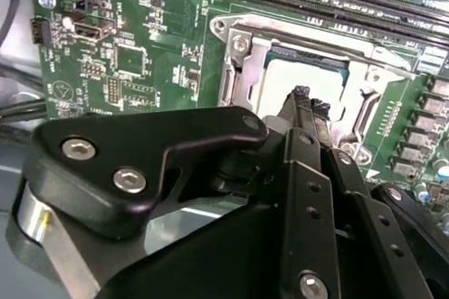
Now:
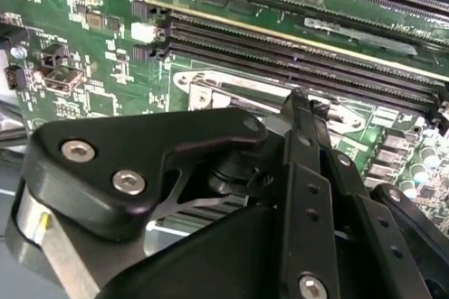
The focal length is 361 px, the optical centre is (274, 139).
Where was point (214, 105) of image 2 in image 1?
[253, 51]
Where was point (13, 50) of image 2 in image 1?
out of view
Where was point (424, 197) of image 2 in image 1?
out of view
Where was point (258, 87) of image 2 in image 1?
[300, 31]
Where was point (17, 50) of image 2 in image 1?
out of view
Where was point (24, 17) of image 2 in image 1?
out of view
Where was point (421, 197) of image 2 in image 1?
out of view
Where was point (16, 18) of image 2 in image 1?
out of view
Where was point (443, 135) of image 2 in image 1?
out of view
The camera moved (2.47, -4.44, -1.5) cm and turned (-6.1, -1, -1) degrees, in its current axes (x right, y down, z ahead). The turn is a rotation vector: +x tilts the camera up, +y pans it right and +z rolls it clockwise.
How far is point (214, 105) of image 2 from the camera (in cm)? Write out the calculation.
Same point in image 1: (253, 51)
Lens distortion: small
With the camera's turn undone = (253, 51) rotated by (6.1, 1, 1) degrees = (261, 9)
Disparity in y = 9 - 105 = -96 px
Pixels from centre = 9 - 139 = -130 px
Depth = (focal length · move down - pixels from centre · move ahead) / disparity = (361 · (-4.44) - (-130) · (-1.5)) / (-96) = (-1602.84 - 195) / (-96) = -1797.84 / (-96) = 18.7 cm
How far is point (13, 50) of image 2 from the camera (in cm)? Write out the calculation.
Same point in image 1: out of view, so can't triangulate
Depth by eye ≈ 18.5 cm
